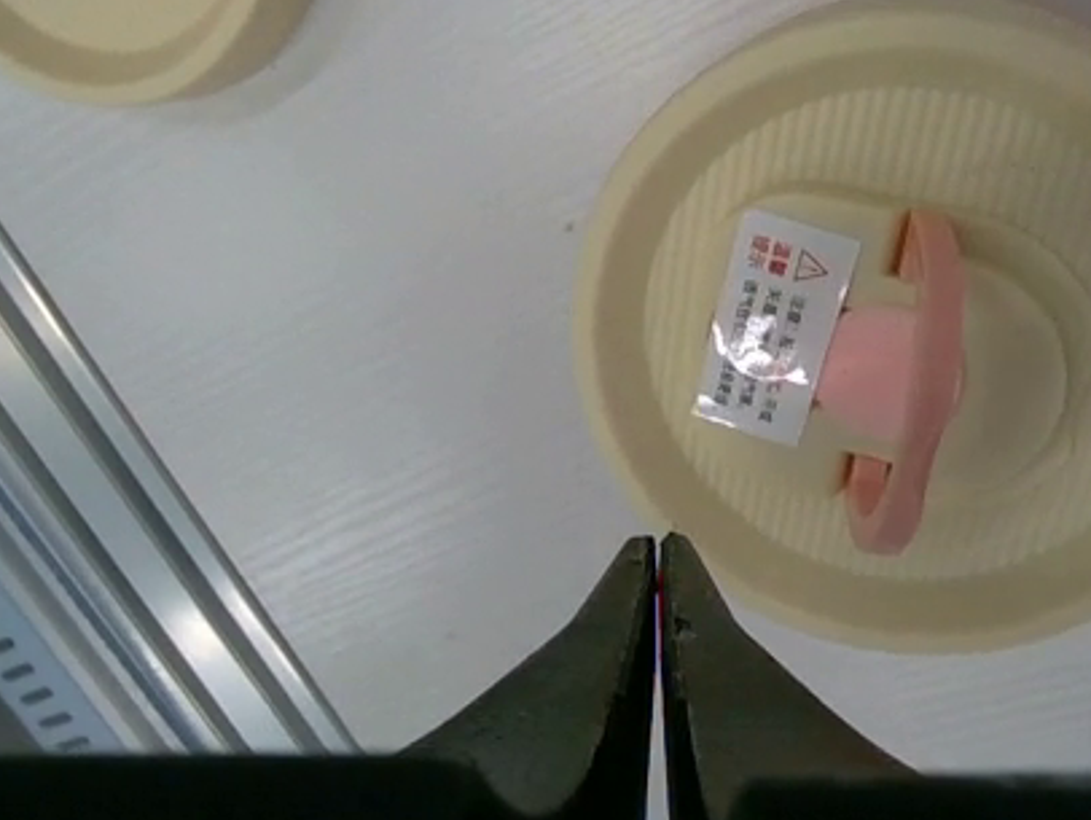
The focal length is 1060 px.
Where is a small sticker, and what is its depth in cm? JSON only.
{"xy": [791, 270], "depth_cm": 17.3}
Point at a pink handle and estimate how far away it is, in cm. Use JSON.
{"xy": [898, 361], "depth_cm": 17.3}
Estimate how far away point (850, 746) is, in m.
0.079
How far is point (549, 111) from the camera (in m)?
0.239
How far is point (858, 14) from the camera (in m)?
0.154
